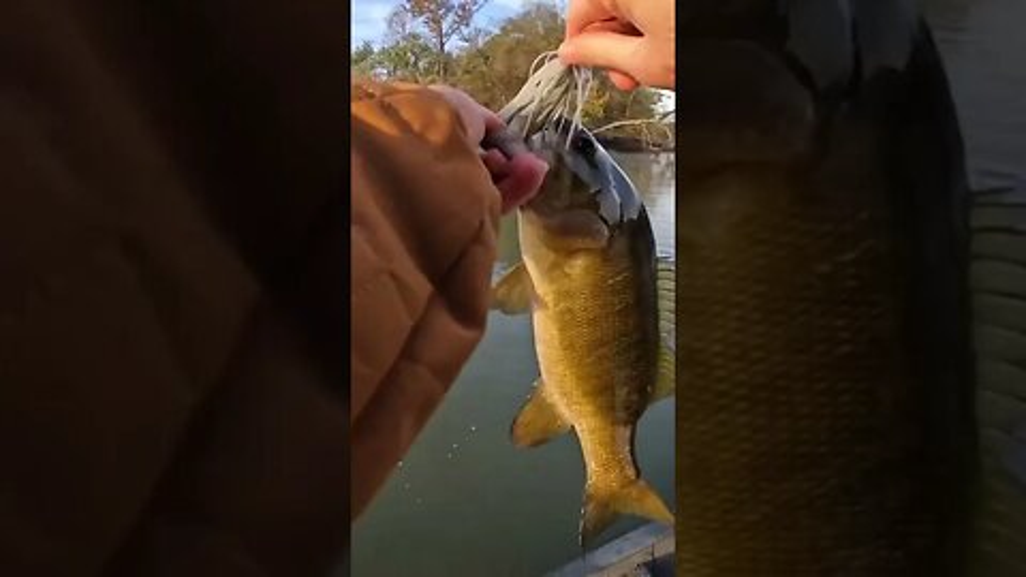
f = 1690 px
1. distance from camera to the fish at pixel (591, 321)? I need it in m. Round it. Number only.
1.6
2. distance from camera to pixel (627, 73)? I need it in m. Round it. Number only.
1.5
3. distance from camera to pixel (593, 494)? I need it in m. Round it. Number only.
1.5
4. distance from camera to pixel (447, 144)? I need it in m. Round it. Number only.
1.5
